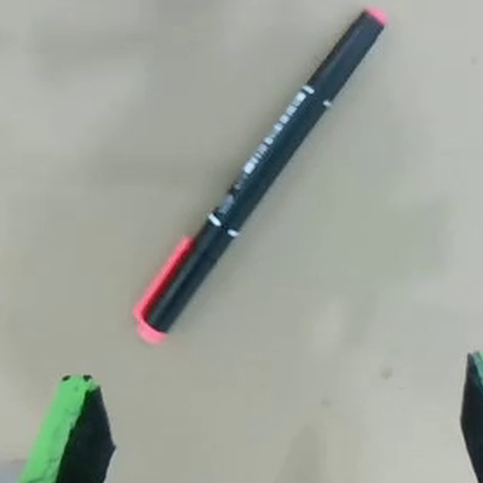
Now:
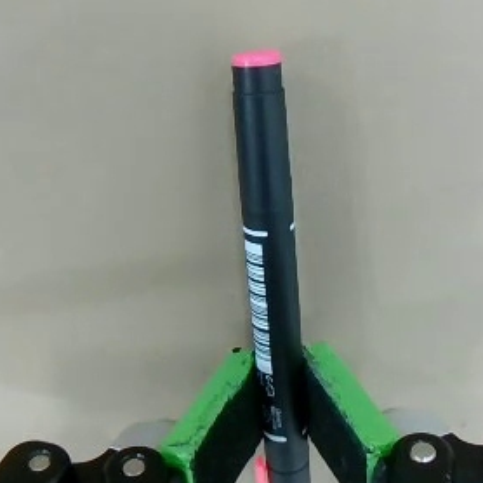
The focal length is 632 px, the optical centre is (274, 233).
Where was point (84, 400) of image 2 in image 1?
[129, 261]
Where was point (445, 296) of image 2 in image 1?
[399, 225]
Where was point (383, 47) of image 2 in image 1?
[384, 45]
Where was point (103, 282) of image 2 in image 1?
[176, 162]
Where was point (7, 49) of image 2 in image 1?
out of view
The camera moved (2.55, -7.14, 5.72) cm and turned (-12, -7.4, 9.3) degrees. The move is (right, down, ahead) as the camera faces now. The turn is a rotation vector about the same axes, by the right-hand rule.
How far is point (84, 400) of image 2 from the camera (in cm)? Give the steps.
In image 1: (129, 261)
Lens distortion: too large to triangulate
Estimated depth ≈ 15.2 cm
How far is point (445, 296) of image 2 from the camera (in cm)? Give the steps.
In image 1: (399, 225)
Lens distortion: too large to triangulate
Estimated depth ≈ 14.7 cm
